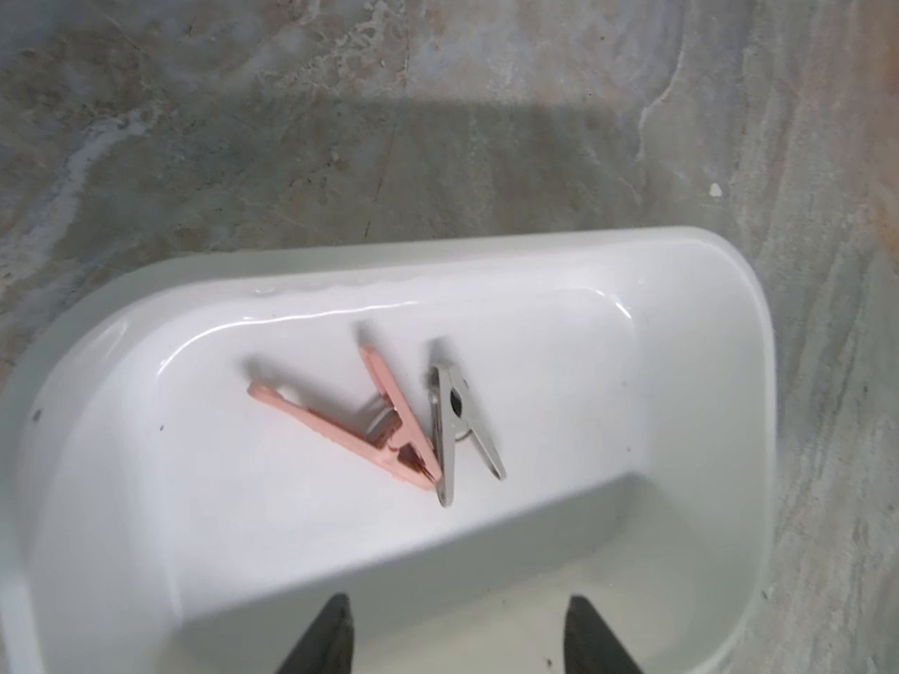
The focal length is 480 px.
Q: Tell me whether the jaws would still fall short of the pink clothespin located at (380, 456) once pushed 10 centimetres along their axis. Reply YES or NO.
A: NO
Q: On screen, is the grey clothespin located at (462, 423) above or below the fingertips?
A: above
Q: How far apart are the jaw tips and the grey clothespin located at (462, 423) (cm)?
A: 10.9 centimetres
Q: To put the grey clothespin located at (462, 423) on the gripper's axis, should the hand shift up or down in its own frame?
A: down
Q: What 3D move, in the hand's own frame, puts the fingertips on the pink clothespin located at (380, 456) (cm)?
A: 3.1 centimetres to the left, 3.3 centimetres down, 8.5 centimetres forward
